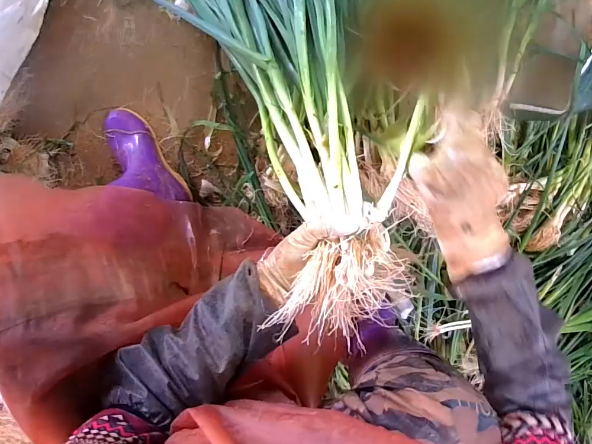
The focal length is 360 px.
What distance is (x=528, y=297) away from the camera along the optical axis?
271mm

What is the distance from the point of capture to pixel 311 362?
0.463 m

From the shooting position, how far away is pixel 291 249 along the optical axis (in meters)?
0.367

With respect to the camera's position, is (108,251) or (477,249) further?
(108,251)

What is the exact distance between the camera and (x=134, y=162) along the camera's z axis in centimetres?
56.5

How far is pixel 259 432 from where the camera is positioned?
245 mm

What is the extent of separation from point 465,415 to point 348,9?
0.530 m

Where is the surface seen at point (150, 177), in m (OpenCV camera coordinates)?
(-0.245, -0.069, 0.565)

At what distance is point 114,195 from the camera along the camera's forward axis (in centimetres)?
45.9

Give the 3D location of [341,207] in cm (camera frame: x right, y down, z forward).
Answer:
(4.6, -1.4, 36.2)

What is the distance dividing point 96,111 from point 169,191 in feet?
0.925

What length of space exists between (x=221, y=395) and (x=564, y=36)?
26.72 inches

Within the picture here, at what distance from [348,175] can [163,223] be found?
1.010 ft

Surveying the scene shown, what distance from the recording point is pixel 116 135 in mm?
614

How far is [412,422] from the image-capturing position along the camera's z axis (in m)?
0.243

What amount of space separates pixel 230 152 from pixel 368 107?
0.871 feet

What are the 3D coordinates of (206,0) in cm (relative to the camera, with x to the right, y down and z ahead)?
(-18.5, -37.6, 54.5)

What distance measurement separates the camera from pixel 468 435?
0.721ft

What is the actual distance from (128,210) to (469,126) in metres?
0.434
